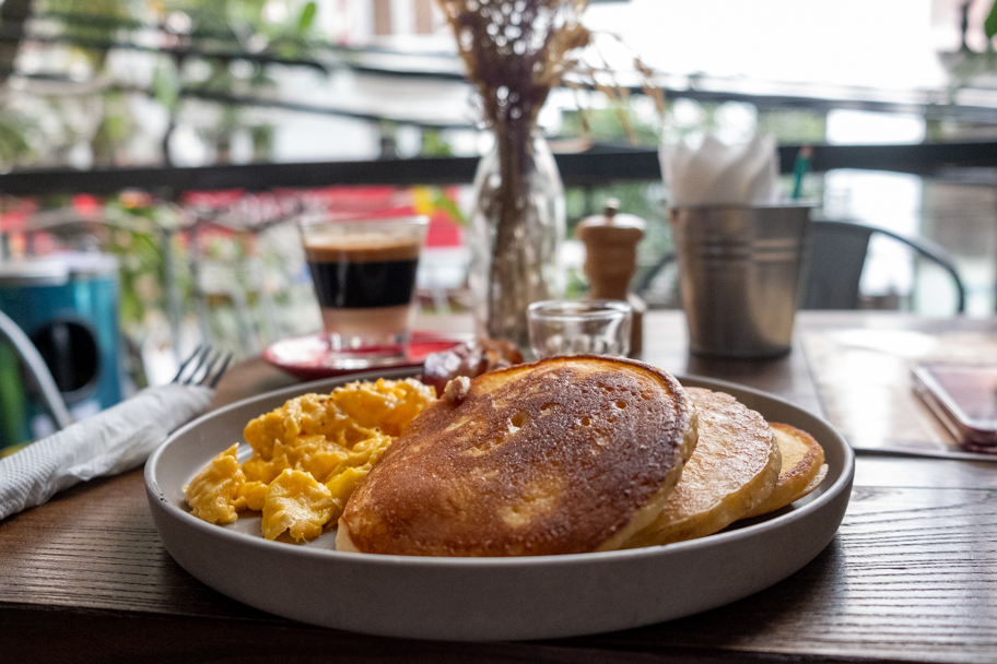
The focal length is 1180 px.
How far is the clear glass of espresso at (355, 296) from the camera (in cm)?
81.8
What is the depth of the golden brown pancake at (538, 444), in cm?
48.5
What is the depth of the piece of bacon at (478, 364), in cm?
70.7
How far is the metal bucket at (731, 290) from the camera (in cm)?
84.1
